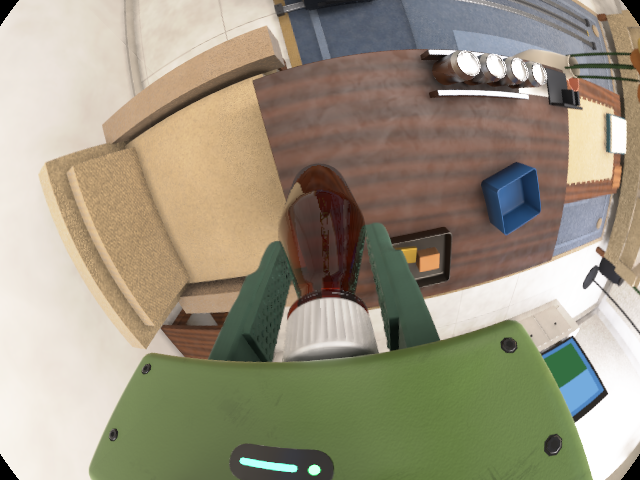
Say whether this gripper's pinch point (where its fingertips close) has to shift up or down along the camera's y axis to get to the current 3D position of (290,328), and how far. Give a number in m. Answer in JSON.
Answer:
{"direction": "down", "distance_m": 0.024}

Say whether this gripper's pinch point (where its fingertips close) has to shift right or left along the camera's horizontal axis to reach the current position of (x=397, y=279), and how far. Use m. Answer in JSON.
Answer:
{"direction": "right", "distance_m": 0.023}

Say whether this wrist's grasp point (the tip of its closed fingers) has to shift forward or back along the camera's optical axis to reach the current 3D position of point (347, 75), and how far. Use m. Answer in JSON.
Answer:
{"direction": "forward", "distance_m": 0.207}

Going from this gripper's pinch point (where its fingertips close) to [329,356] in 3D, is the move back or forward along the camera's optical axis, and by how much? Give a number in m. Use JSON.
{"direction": "back", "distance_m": 0.096}

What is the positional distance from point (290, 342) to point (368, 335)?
0.065 ft

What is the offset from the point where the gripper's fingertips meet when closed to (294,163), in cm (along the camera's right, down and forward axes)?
(-5.5, -15.2, 29.5)

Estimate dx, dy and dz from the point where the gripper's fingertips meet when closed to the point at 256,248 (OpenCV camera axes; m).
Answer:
(-0.232, 0.030, 0.662)

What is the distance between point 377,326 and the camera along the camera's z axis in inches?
68.40

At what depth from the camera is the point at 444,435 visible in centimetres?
2.4

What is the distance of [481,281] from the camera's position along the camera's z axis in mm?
551

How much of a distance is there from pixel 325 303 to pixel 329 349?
1.4 cm

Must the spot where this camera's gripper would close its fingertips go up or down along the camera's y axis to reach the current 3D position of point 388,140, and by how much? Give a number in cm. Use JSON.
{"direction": "up", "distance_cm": 19.3}

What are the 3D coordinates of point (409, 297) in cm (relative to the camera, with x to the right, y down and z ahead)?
(3.0, 1.9, 7.1)

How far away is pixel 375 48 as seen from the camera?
2.807ft

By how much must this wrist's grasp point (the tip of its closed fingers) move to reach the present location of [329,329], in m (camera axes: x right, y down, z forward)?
(-0.003, 0.021, -0.094)

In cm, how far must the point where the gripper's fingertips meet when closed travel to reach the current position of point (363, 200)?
34.3

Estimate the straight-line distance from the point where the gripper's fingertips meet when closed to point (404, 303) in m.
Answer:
0.08

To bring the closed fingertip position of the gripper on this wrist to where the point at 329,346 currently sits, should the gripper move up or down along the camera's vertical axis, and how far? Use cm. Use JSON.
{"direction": "down", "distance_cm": 2.4}

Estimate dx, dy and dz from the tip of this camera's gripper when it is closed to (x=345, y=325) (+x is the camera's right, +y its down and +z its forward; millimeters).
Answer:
(1, 21, -93)

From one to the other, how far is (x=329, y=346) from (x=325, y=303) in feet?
0.04
